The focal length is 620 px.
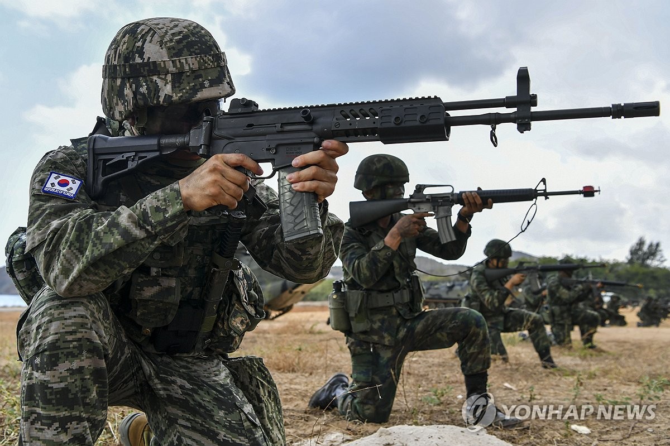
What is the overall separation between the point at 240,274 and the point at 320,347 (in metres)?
6.61

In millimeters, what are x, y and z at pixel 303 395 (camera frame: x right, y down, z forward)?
(-292, 1596, 5738)

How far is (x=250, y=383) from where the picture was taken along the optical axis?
3.18m

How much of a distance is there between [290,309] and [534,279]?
4.72m

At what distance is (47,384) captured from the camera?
2.33 metres

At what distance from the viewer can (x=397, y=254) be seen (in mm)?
5402

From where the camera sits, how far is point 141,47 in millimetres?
3037

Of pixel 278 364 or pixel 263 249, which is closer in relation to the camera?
pixel 263 249

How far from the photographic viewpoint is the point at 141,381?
2.86 m

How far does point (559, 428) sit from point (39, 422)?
3708 mm

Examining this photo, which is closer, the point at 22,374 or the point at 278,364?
the point at 22,374

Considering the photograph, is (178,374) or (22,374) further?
(178,374)

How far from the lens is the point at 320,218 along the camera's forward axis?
2.85 metres

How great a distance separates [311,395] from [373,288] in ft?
4.09

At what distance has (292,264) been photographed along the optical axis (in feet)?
10.0

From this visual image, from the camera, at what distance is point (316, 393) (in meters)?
5.23

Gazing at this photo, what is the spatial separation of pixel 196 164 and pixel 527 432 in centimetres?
311

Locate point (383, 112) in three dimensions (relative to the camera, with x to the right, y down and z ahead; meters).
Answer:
(0.21, -0.48, 2.70)

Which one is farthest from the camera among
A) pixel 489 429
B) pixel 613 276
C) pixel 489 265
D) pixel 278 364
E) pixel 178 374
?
pixel 613 276

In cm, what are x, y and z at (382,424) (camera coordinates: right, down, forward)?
(37, 160, 492)

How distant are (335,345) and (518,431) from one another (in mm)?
6471

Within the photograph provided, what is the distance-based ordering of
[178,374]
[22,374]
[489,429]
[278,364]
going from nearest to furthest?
[22,374] < [178,374] < [489,429] < [278,364]

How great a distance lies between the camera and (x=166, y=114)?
3100 mm
